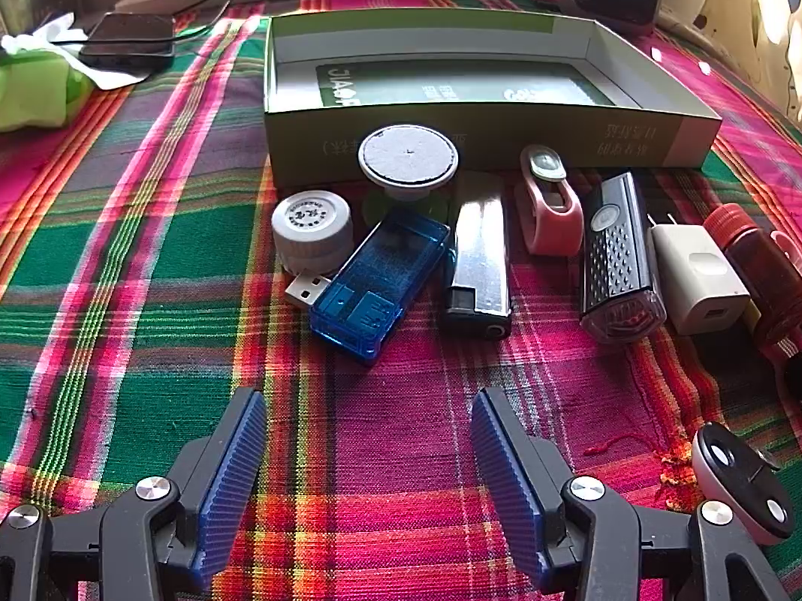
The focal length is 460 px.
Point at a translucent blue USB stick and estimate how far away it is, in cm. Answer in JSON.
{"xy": [378, 282], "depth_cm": 13.8}
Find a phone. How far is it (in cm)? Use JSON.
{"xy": [132, 55], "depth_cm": 27.7}
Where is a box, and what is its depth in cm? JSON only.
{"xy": [503, 82], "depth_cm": 26.4}
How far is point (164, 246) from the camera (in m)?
0.17
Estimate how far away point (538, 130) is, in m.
0.18
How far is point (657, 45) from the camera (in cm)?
39.3
